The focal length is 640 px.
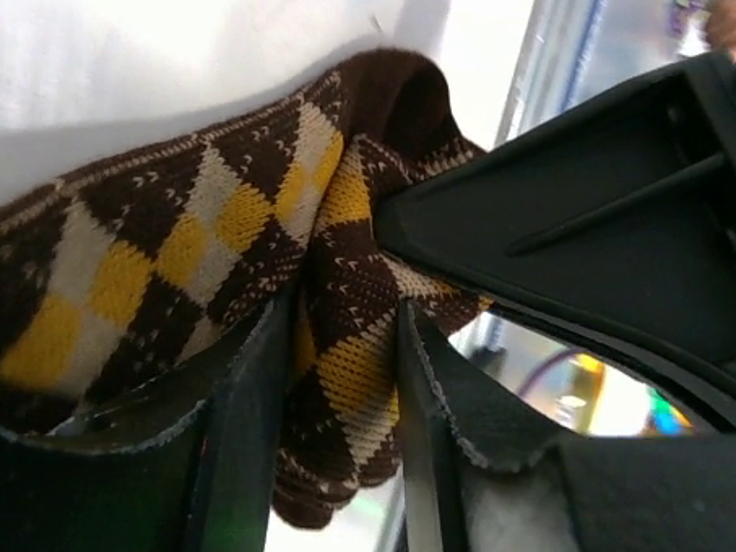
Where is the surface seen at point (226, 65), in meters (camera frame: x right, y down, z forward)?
(-0.027, -0.040, 0.119)

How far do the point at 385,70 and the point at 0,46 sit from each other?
93mm

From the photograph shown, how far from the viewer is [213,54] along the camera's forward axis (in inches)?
4.53

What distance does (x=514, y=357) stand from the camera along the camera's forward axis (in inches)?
16.99

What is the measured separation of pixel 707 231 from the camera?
5.32 inches

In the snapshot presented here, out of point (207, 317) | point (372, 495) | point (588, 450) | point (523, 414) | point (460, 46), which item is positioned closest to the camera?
point (588, 450)

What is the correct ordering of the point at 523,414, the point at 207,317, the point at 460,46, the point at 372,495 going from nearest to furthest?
the point at 523,414 < the point at 207,317 < the point at 460,46 < the point at 372,495

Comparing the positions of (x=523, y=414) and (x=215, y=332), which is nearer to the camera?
(x=523, y=414)

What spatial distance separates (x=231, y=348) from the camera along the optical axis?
10.8 centimetres

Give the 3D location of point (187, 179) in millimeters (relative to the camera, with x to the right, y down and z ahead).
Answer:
(-32, -17, 112)

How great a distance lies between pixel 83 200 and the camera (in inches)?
3.76

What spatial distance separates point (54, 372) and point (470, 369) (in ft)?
0.212

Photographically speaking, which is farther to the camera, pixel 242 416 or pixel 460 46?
pixel 460 46

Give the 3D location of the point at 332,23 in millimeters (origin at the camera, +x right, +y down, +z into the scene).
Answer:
(-8, -58, 142)

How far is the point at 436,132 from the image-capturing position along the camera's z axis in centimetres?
17.4

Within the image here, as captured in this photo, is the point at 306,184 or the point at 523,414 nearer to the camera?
the point at 523,414

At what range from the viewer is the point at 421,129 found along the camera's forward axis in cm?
17.2

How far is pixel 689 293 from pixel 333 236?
0.078m

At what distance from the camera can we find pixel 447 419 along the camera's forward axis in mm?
82

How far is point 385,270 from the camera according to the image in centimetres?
15.0

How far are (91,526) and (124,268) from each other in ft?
0.189

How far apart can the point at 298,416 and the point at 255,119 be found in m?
0.065

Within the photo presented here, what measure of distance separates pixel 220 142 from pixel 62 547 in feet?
0.267
